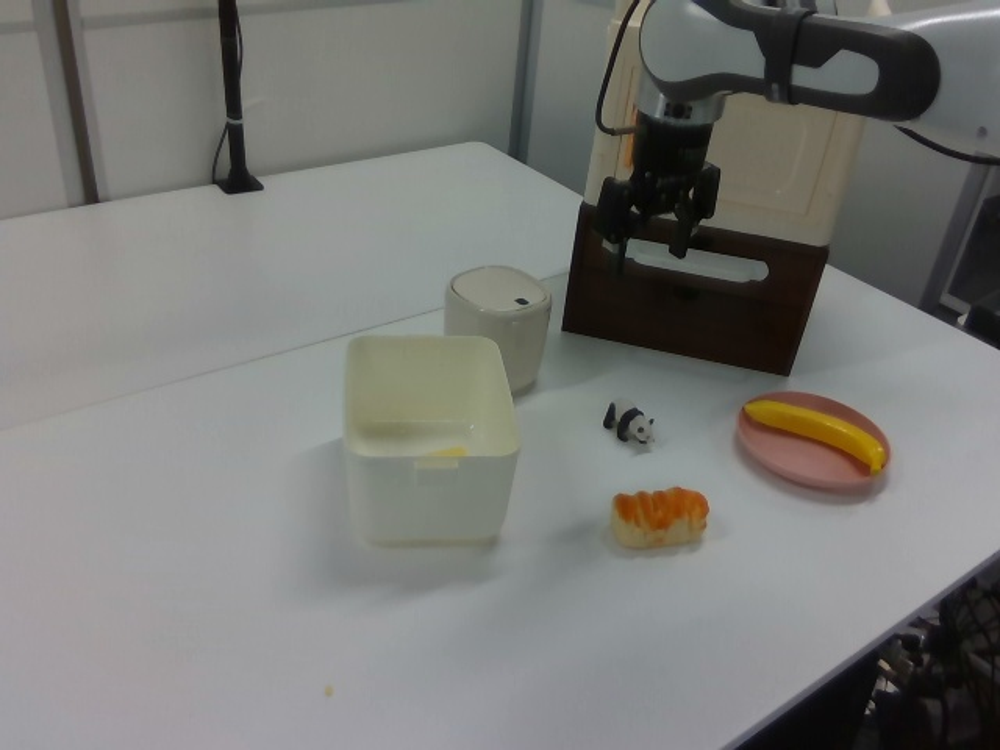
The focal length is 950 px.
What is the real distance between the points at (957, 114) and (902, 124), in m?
0.036
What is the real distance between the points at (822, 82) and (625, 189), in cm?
28.5
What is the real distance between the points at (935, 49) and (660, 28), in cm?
21.4
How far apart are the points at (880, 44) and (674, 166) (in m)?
0.304
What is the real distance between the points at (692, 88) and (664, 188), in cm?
21.4
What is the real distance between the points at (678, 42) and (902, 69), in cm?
17.9
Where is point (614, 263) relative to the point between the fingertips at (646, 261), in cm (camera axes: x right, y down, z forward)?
-3.9, 0.6, -3.7
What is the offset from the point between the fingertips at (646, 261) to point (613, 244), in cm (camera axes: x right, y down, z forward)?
-4.2, -1.2, -4.9
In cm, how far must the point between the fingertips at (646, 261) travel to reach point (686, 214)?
6.7
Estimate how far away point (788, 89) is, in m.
0.708
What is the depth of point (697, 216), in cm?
103.0
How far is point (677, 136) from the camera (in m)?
0.925
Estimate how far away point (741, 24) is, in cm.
71.9
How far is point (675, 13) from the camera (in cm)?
75.2
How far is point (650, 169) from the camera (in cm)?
95.1
